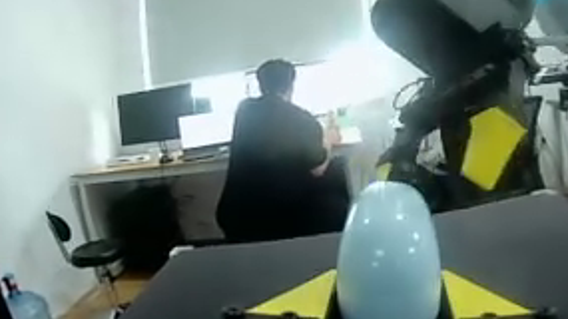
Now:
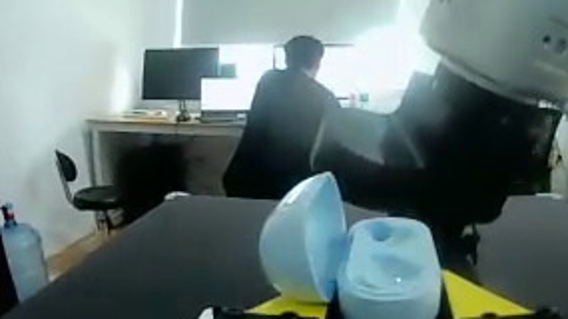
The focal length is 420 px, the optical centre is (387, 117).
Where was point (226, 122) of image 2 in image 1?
[209, 157]
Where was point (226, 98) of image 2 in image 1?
[205, 133]
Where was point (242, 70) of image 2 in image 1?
[216, 103]
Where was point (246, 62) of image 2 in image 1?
[219, 94]
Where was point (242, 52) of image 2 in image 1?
[214, 85]
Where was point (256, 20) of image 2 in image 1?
[223, 51]
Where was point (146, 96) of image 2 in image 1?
[126, 142]
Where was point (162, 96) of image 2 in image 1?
[142, 140]
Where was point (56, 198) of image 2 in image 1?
[54, 260]
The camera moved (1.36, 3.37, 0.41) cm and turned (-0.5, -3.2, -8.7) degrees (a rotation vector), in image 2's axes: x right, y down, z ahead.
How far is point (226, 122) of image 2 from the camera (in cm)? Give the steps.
Same point in image 1: (209, 157)
Lens distortion: too large to triangulate
Estimated depth ≈ 206.9 cm
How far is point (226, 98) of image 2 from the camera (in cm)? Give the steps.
Same point in image 1: (205, 133)
Lens distortion: too large to triangulate
Estimated depth ≈ 227.8 cm
